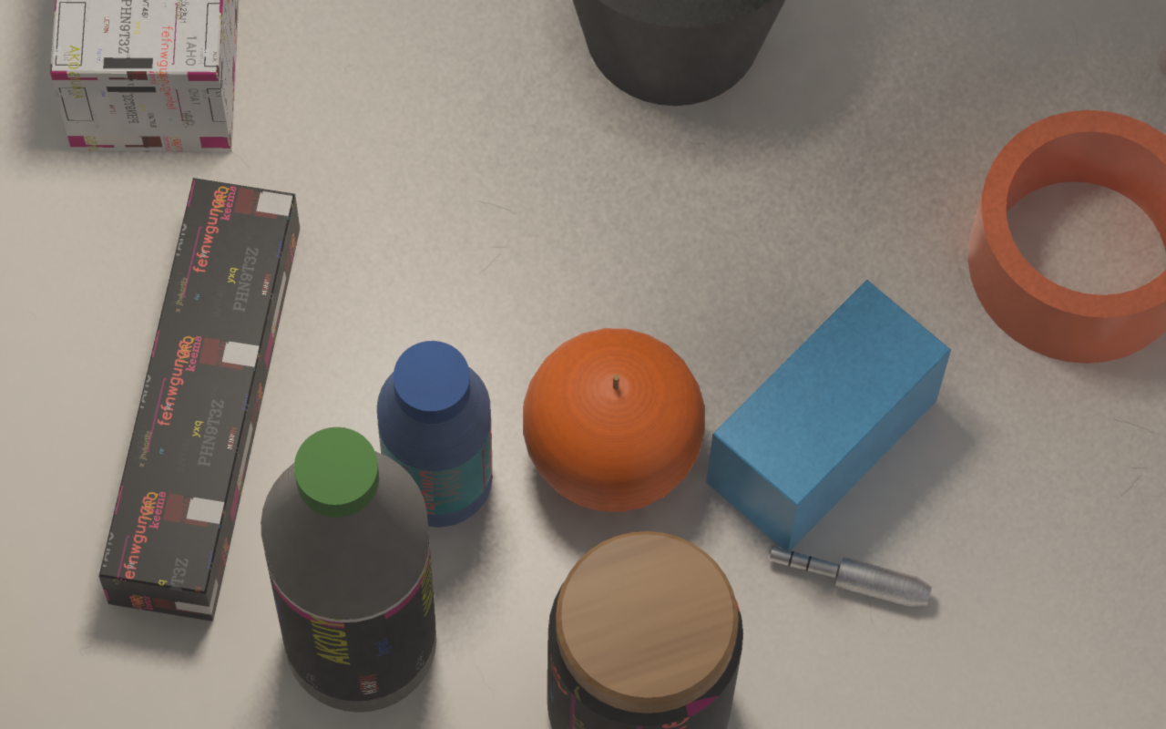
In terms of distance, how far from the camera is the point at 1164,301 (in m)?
1.410

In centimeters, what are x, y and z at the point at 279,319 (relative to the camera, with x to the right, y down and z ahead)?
(-13.0, -1.9, 144.9)

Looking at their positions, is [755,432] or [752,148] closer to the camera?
[755,432]

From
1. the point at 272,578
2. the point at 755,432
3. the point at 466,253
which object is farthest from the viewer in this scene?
the point at 466,253

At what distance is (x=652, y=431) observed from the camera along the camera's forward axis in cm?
136.6

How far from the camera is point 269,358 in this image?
143.8 centimetres

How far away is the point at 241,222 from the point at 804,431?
0.837ft

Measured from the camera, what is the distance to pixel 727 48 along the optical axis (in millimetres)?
1434

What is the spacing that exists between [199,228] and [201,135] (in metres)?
0.057

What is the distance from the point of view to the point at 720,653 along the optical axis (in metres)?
1.279

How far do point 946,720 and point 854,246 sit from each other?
21.6 centimetres

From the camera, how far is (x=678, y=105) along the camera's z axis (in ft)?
4.906

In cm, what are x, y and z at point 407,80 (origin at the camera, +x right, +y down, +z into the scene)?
(-7.7, -12.5, 149.9)

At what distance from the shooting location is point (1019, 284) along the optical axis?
1412 mm

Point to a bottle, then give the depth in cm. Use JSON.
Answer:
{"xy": [439, 429], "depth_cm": 133.7}

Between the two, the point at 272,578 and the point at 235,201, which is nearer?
the point at 272,578

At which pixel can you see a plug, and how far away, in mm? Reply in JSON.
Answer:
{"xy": [861, 577], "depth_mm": 1397}

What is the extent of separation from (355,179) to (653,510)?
20.0 cm

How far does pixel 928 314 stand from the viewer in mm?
1458
